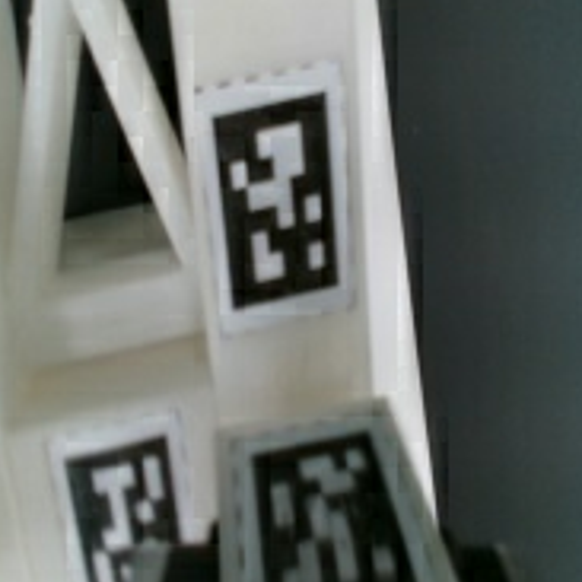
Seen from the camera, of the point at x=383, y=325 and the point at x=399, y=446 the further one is the point at x=383, y=325.
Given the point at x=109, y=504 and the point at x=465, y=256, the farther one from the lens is the point at x=465, y=256.
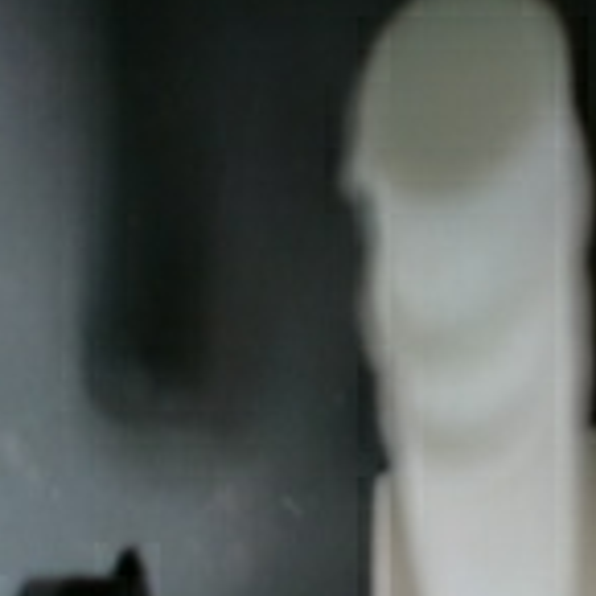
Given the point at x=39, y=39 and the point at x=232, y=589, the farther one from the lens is the point at x=232, y=589.
